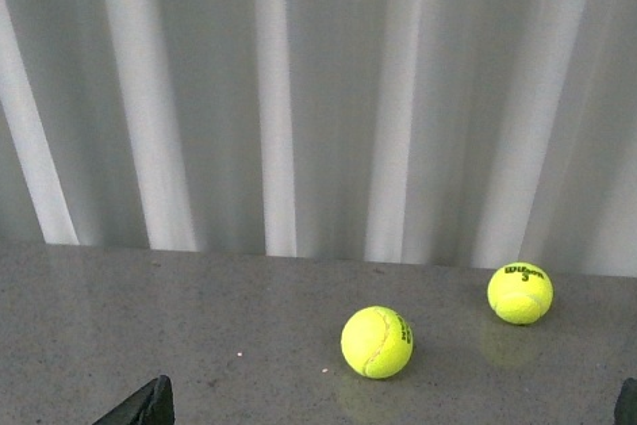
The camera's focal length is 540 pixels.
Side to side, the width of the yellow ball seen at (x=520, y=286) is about 7 centimeters.
